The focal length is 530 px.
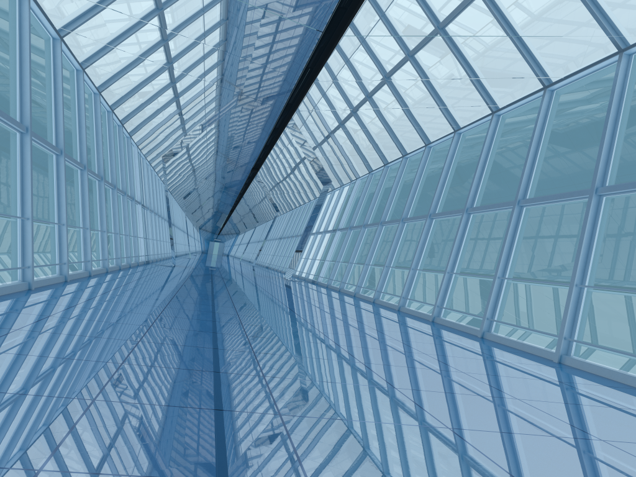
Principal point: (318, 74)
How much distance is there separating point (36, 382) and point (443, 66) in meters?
6.66

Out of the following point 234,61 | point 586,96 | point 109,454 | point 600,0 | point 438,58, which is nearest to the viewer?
point 109,454

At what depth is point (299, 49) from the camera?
24.2ft

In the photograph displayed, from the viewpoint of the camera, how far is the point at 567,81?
959 cm

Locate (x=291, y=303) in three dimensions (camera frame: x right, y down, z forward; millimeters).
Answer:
(-527, 4570, 10506)

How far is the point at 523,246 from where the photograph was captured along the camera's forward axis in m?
35.1

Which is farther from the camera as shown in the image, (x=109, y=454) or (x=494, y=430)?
(x=494, y=430)

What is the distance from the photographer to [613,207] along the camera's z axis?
40484 mm

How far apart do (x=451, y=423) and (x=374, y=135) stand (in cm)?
1026

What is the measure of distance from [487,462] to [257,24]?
5.41 m

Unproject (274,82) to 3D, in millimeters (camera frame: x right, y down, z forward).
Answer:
(-753, 142, 9046)

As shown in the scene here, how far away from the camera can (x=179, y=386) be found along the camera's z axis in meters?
3.30

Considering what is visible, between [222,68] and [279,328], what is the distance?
4.38 m

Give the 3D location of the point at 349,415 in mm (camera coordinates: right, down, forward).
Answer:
(185, 2015, 3106)

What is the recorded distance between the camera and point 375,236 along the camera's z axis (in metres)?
16.5

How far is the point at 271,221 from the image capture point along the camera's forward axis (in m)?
56.7

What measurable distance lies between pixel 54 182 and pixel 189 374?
1685 inches

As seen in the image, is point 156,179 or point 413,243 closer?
point 156,179

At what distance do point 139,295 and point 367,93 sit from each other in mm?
5042

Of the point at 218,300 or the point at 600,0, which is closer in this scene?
the point at 600,0

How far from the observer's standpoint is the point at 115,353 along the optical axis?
4.02 m

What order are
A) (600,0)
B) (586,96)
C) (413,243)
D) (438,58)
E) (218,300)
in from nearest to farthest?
(600,0), (438,58), (218,300), (413,243), (586,96)

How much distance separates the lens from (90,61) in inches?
454
